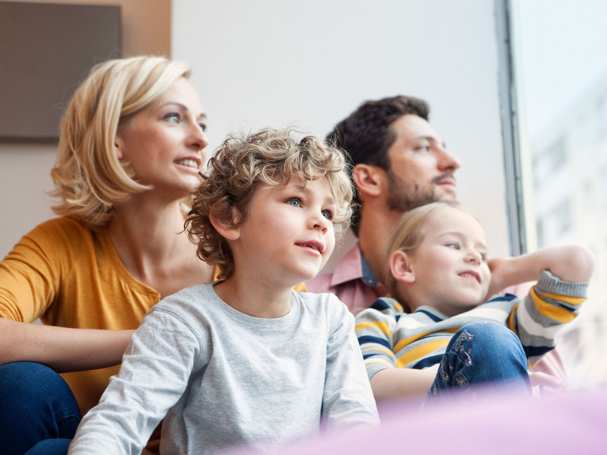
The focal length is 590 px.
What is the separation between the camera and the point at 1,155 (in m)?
1.99

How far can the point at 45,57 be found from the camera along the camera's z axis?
198cm

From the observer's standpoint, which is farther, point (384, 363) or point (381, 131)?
point (381, 131)

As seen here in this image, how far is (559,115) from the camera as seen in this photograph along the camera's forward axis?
6.52ft

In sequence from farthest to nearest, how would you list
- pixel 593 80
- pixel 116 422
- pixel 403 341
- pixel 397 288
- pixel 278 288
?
1. pixel 593 80
2. pixel 397 288
3. pixel 403 341
4. pixel 278 288
5. pixel 116 422

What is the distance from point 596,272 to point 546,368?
269 millimetres

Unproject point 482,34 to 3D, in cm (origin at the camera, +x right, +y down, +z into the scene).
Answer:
(63, -68, 206)

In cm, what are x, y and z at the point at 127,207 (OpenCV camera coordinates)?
(-42, -5, 141)

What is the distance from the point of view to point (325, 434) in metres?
0.93

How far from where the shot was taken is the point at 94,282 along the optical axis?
1287 millimetres

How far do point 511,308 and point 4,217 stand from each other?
1623 millimetres

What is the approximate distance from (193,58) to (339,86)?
48cm

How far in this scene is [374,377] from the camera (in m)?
1.08

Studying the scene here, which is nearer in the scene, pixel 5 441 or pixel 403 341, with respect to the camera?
pixel 5 441

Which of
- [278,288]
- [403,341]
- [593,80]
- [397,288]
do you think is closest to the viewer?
[278,288]

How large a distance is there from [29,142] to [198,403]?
1453mm

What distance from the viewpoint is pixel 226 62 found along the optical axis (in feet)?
6.17

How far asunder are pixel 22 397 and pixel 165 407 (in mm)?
260

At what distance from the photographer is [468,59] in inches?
79.8

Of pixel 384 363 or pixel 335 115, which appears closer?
pixel 384 363

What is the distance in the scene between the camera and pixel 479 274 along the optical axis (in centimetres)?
136

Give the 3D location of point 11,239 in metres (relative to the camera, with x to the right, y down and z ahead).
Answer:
(-0.97, 0.04, 1.97)

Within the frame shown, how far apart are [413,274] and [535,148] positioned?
0.92 m
